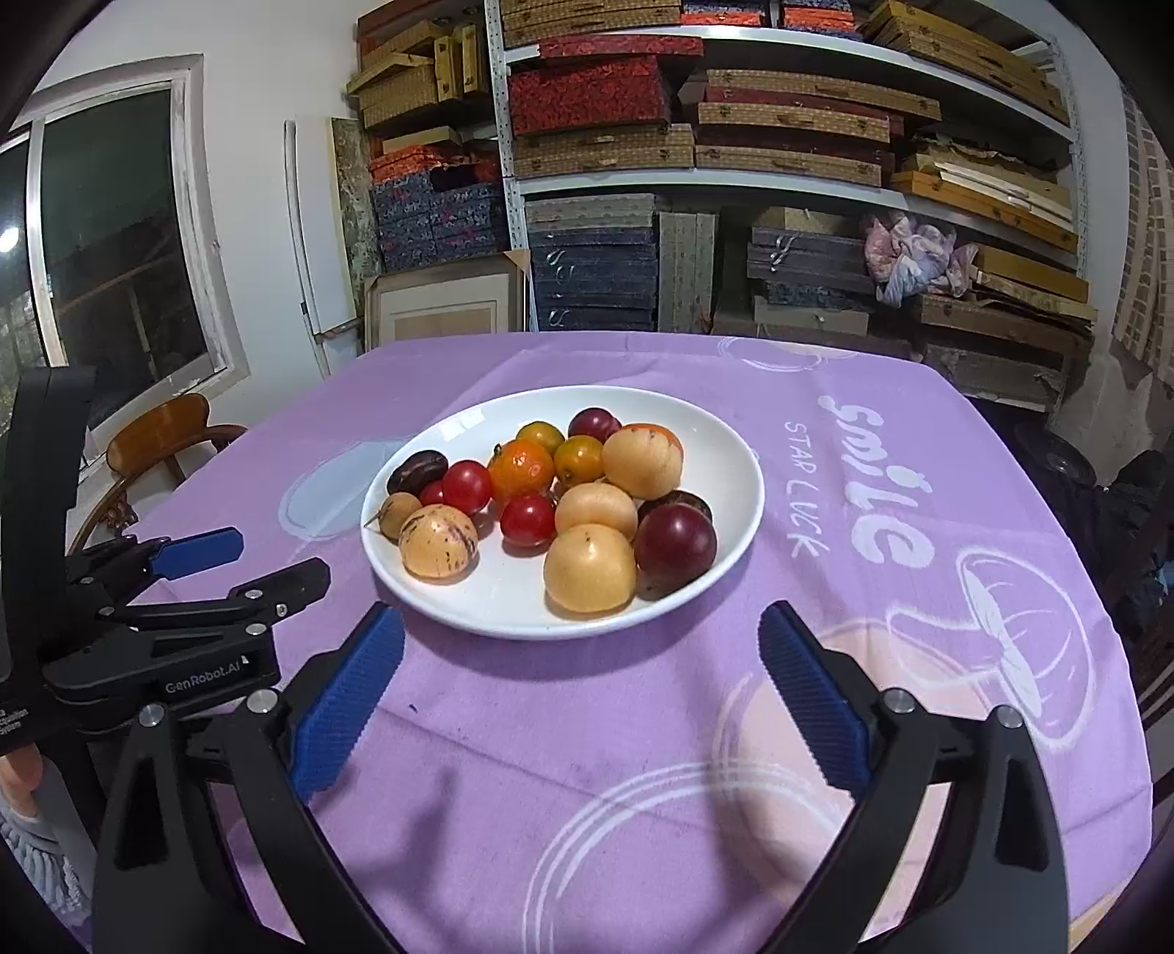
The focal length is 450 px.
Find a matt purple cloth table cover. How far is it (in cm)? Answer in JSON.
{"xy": [588, 771], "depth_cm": 16.1}
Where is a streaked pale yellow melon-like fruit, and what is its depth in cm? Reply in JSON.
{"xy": [439, 544], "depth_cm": 23.3}
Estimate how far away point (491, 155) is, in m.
1.358
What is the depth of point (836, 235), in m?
1.032
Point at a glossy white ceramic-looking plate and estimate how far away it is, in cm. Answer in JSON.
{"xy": [742, 470], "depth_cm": 27.8}
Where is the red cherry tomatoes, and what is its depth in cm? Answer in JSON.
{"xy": [527, 518], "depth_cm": 25.6}
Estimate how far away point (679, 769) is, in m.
0.157
